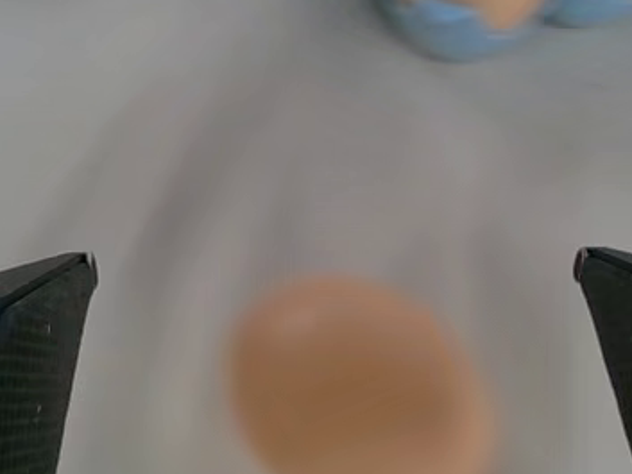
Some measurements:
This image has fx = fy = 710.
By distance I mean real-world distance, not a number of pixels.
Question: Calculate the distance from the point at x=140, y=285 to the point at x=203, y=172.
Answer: ~41 millimetres

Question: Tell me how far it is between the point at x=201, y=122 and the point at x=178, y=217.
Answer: ~37 millimetres

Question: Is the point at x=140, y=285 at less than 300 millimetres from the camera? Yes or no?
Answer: Yes

